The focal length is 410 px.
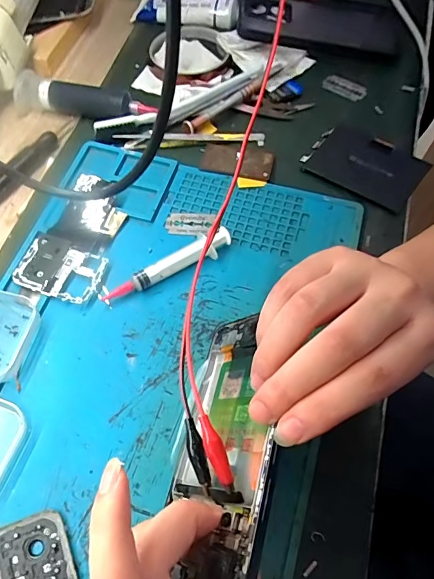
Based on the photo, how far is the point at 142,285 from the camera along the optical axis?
11.74 inches

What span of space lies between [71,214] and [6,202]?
0.070 meters

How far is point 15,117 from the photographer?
1.327ft

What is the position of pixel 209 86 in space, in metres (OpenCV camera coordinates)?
(-0.010, -0.187, 0.413)

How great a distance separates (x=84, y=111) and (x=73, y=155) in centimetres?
4.9

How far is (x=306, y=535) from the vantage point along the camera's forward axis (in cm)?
22.7

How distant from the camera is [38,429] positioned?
0.245 m

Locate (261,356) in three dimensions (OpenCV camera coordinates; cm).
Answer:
(2.1, 3.4, 20.7)

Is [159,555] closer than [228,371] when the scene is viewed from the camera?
Yes

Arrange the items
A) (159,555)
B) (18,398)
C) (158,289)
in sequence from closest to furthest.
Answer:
(159,555) < (18,398) < (158,289)

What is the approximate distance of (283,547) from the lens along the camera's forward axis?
22.2cm

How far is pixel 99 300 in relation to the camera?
29.7cm

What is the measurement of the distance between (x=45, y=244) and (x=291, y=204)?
200 millimetres

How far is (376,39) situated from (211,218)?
263mm

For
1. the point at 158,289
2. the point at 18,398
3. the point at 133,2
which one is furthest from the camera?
the point at 133,2

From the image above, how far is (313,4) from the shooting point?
47.9 cm

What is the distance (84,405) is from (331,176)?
0.895 feet

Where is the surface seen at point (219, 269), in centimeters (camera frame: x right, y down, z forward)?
(0.0, -1.4, 31.7)

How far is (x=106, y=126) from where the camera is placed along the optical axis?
0.383 meters

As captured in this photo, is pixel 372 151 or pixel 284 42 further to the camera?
pixel 284 42

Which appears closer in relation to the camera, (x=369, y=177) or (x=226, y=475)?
(x=226, y=475)

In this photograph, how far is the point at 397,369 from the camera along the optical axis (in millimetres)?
182

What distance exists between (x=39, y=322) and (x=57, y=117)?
0.722 ft
